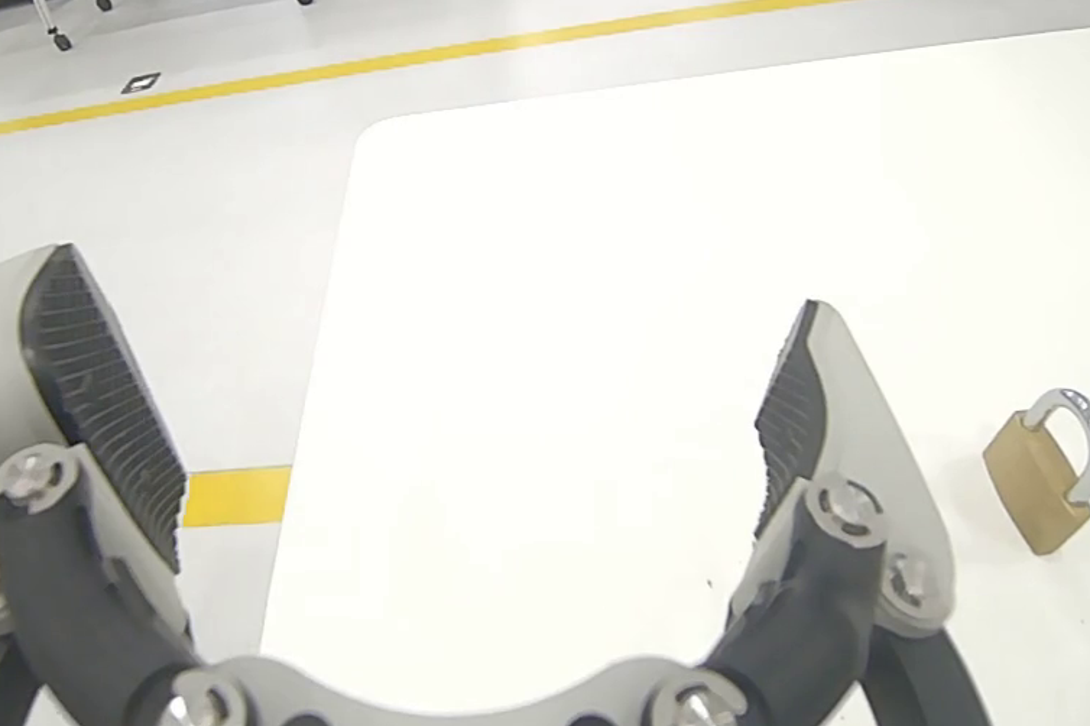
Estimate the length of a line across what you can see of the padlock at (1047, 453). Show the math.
Physical size ≈ 4.3 cm
Opposite edges: (1020, 411), (1089, 518)
Size in pixels = √((1089 − 1020)² + (518 − 411)²) = 127 px
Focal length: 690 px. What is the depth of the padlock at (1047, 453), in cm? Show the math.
Depth = focal length × physical size / size in pixels = 690 × 4.3 / 127 = 23.4 cm
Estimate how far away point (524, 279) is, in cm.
39.6
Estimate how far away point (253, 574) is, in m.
1.039
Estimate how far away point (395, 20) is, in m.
2.422
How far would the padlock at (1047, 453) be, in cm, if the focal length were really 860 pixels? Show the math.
Depth = focal length × physical size / size in pixels = 860 × 4.3 / 127 = 29.1 cm
